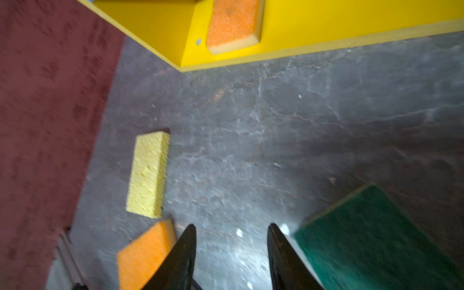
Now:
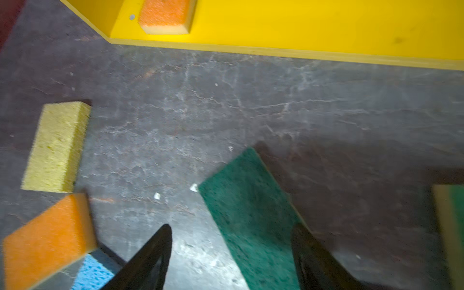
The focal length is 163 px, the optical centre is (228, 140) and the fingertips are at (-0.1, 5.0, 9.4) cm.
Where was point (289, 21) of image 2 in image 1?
out of view
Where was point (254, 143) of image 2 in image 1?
[373, 175]
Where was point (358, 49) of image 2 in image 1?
out of view
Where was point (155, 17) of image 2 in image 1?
[222, 35]
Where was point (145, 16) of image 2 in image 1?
[212, 37]
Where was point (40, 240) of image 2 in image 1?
[141, 262]
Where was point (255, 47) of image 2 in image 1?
[356, 37]
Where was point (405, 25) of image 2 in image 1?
out of view
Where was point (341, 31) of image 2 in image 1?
out of view
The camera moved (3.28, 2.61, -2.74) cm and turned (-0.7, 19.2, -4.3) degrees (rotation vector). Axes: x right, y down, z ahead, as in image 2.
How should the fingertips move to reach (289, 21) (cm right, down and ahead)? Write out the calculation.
Match in image 1: out of view, so can't triangulate
Depth by eye ≈ 18.6 cm
Right of the camera ≈ 7.0 cm
Down from the camera ≈ -12.8 cm
From the fingertips = (right, down, depth) - fingertips = (7.0, -12.8, 18.6) - (-0.1, 5.0, 9.4) = (7.1, -17.8, 9.2) cm
Between the fingers? no
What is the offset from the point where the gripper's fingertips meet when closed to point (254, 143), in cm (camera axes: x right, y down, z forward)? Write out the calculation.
Match in image 1: (373, 175)
Lens distortion: small
Without the rotation = (373, 175) rotated by (0.7, -19.2, 4.3) degrees = (293, 173)
Parallax in x = 293 - 254 = 39 px
Pixels from centre = 293 - 228 = 65 px
Depth = (focal length × move right - pixels from centre × move ahead) / parallax = (163 × 3.28 - 65 × (-2.74)) / 39 = (534.64 - (-178.1)) / 39 = 712.74 / 39 = 18.3 cm
Right of the camera = (x - centre x) × depth / focal length = (254 - 228) × 18.3 / 163 = 2.9 cm
Down from the camera = (y - centre y) × depth / focal length = (143 - 140) × 18.3 / 163 = 0.3 cm
From the fingertips = (right, down, depth) - fingertips = (2.9, 0.3, 18.3) - (-0.1, 5.0, 9.4) = (3.0, -4.7, 8.9) cm
Between the fingers? no
